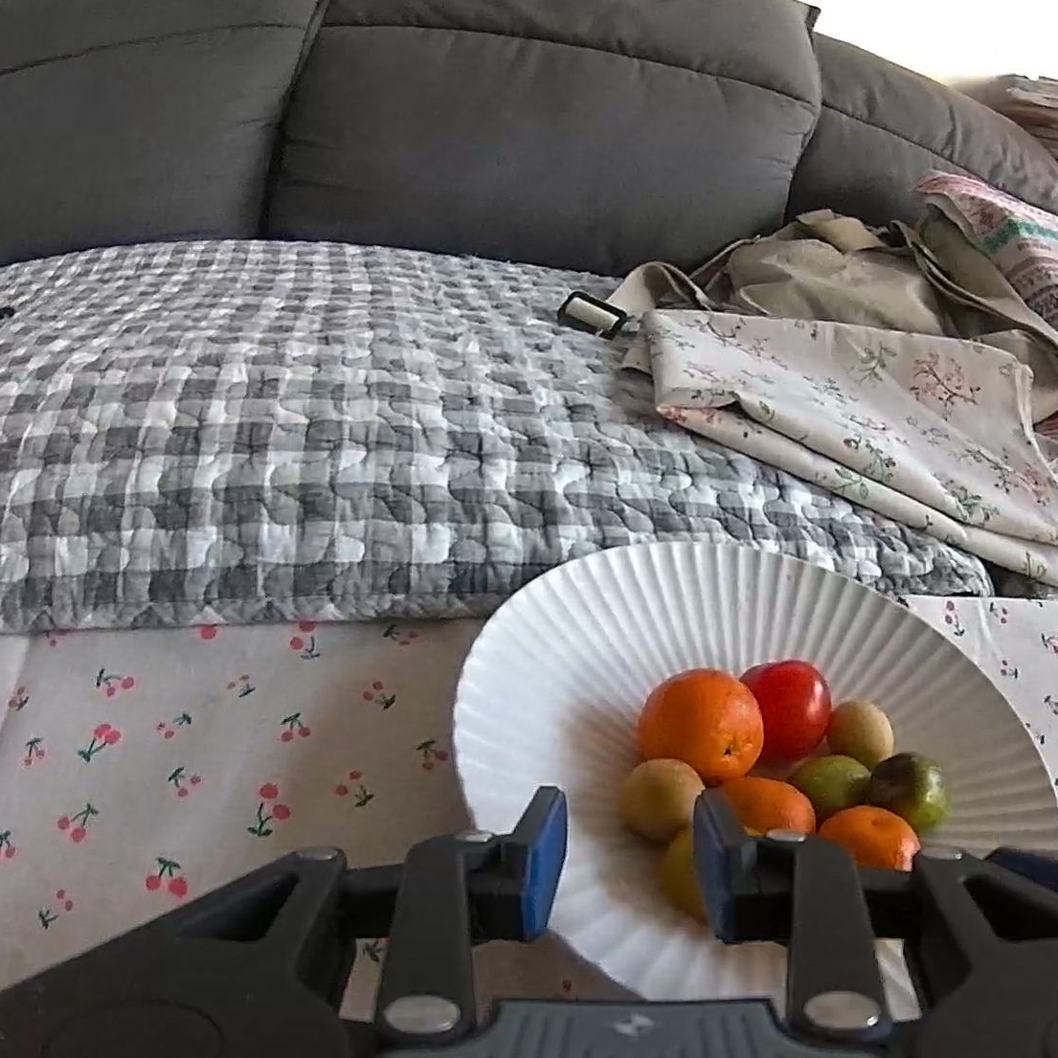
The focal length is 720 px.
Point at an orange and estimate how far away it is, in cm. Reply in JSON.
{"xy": [701, 717], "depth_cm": 22.5}
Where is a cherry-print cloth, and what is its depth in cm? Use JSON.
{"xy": [63, 786], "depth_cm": 18.3}
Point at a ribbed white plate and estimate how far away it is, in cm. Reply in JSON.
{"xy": [557, 678], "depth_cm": 24.5}
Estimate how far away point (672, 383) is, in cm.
35.9
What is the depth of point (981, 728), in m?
0.260
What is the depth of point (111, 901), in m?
0.162
